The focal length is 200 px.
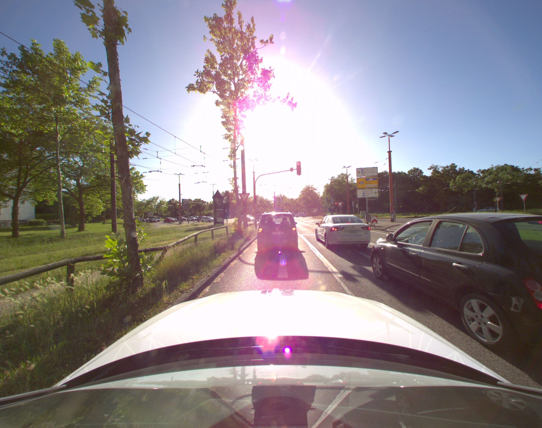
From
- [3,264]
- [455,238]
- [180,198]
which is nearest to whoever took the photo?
[455,238]

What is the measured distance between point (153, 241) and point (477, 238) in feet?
46.2

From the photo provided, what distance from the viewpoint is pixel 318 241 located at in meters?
11.3

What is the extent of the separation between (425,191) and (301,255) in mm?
82234

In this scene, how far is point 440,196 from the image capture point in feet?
189

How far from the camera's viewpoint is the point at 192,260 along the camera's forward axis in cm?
566

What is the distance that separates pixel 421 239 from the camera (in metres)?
3.53

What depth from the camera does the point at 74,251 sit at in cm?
804

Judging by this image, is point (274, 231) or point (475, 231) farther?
point (274, 231)

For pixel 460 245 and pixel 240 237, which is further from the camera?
pixel 240 237

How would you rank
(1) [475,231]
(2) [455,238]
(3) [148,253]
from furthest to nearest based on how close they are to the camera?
(3) [148,253] → (2) [455,238] → (1) [475,231]

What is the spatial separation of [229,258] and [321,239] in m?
5.26

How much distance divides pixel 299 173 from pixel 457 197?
64.8 meters

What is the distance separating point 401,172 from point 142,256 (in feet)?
244

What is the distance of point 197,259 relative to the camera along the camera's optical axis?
20.0 ft

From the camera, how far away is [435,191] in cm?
6175

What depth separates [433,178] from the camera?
203ft

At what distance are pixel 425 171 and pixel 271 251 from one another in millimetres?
77695

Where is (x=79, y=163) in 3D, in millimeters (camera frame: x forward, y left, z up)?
(26840, 25878, 6435)

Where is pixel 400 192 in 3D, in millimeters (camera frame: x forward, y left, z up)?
(59161, -36753, 5727)

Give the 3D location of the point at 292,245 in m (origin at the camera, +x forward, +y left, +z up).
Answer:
(8.54, -0.76, -1.36)

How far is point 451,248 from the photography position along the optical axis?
3.18m

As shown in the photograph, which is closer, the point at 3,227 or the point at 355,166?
the point at 355,166
